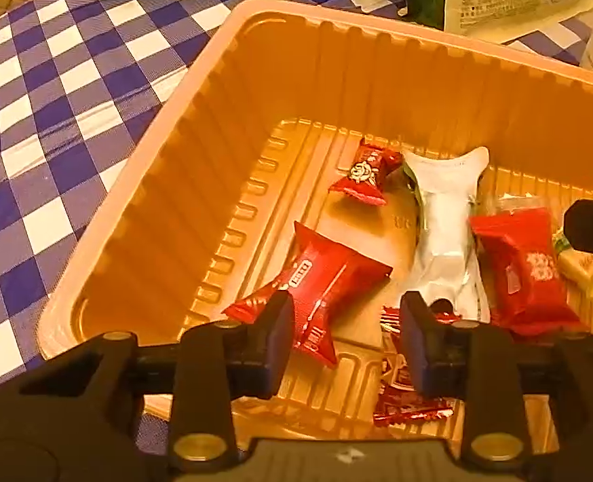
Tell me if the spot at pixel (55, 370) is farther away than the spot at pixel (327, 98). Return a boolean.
false
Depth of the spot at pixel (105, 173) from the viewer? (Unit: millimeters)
approximately 283mm
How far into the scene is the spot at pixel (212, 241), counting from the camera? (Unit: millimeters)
approximately 251mm
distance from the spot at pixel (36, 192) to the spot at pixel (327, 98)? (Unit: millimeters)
approximately 183mm
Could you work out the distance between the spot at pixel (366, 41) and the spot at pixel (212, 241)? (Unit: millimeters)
approximately 129mm
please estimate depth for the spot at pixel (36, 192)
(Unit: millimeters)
approximately 277mm
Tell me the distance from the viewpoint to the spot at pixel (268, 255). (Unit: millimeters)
approximately 253mm
